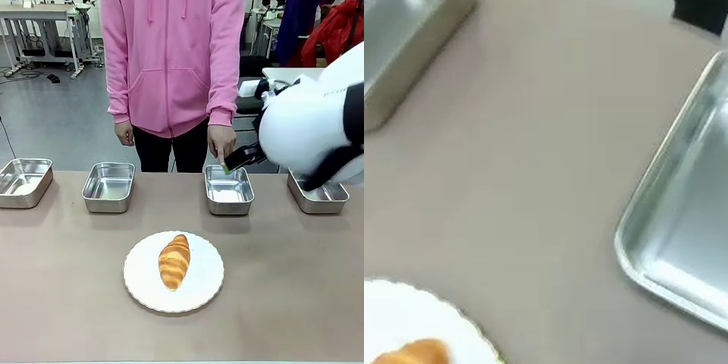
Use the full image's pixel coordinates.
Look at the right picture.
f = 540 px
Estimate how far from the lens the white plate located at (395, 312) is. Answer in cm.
36.0
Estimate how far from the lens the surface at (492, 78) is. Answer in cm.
43.7
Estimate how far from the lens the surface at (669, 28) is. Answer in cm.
43.0
